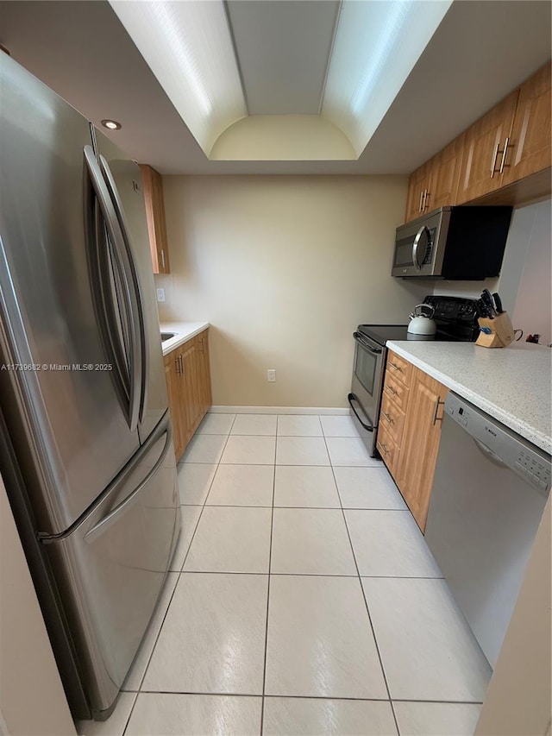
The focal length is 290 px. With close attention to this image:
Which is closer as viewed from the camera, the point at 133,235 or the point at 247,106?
the point at 133,235

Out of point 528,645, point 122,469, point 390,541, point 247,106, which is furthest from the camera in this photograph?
point 247,106

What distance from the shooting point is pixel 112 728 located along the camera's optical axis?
91cm

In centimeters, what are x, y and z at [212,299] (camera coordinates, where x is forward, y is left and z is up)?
(277, 60, 64)

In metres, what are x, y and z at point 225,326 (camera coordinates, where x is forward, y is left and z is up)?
(2.85, 0.49, 0.40)

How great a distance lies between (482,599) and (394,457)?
91cm

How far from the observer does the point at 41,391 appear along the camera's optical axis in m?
0.66

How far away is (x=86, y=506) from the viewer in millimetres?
797

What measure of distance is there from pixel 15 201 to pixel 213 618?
4.99ft

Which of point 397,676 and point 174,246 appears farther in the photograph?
point 174,246

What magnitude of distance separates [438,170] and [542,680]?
97.2 inches

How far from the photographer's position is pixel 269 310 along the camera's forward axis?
9.16 feet

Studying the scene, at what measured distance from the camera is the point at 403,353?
1746 millimetres

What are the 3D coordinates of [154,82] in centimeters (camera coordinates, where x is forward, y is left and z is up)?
(131, 54, 127)

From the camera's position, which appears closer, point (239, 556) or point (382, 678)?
point (382, 678)

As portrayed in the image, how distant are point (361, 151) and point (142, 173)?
163cm

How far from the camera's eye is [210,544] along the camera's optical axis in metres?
1.54

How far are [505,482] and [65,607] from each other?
132cm

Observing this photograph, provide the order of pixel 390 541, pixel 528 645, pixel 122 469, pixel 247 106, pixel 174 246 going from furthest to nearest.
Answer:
pixel 174 246 → pixel 247 106 → pixel 390 541 → pixel 122 469 → pixel 528 645

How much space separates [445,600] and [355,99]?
2.73 m

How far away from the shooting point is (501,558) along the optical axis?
36.5 inches

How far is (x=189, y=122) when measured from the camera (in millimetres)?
1683

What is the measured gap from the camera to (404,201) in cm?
251
